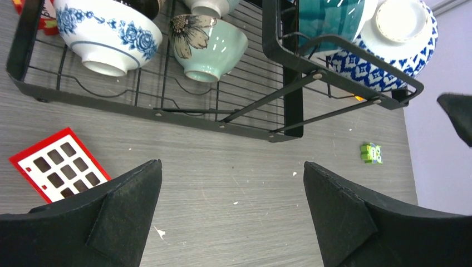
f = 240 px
left or right to line up w/ the rack at 48,69? Reply in plain English.
Answer:
Left.
Estimate the left/right move needed to align the gripper with the blue-and-white zigzag ceramic bowl at 349,65. Use cm. Reply in plain English.
Answer:
It's 13.0 cm right.
how far forward along the tool axis is the blue-and-white zigzag ceramic bowl at 349,65 relative to the finger tips
Use cm. Reply in plain English.
Answer:
Approx. 15.0 cm.
What depth does the camera see the rack at 48,69 at? Use cm. Reply in plain English.
Answer:
Its depth is about 30.0 cm.
